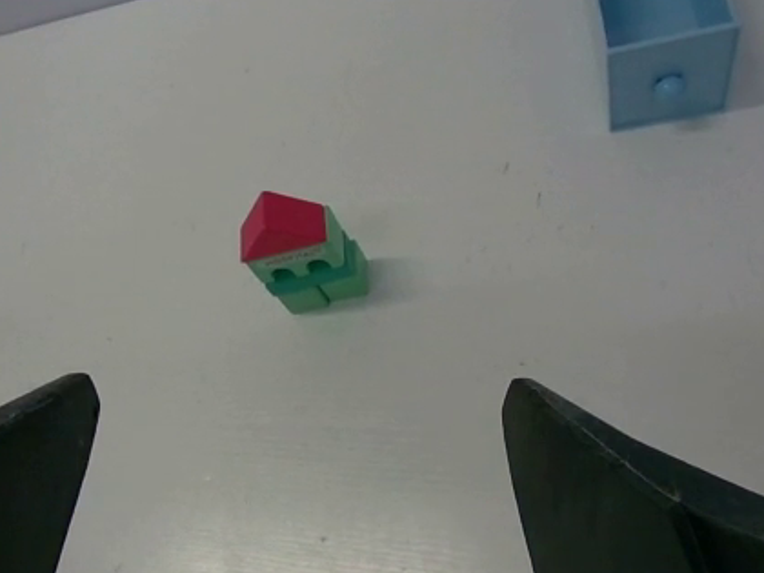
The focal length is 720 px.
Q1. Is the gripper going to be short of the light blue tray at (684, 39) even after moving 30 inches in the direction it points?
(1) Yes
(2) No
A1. (2)

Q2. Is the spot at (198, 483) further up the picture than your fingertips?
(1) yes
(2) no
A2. (2)

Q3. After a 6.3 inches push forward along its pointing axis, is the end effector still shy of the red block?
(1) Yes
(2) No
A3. (1)

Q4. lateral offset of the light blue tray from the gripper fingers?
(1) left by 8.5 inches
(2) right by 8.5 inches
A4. (2)

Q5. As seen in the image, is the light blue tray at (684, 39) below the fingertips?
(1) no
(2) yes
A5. (1)

